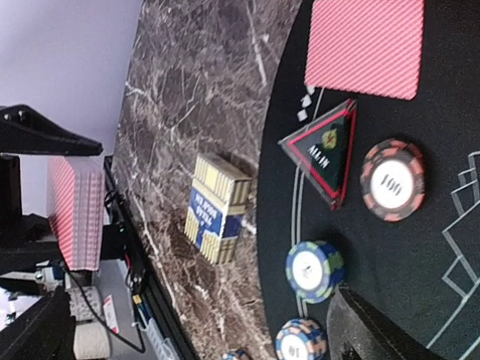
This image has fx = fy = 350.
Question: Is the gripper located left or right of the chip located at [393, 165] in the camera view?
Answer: Left.

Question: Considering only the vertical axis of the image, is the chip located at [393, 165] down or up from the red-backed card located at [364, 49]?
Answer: Down.

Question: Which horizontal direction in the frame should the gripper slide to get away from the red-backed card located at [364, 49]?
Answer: Left.

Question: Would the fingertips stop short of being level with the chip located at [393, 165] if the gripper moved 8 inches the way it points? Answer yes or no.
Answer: No.

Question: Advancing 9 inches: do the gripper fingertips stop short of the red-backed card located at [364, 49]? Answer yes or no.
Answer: No.

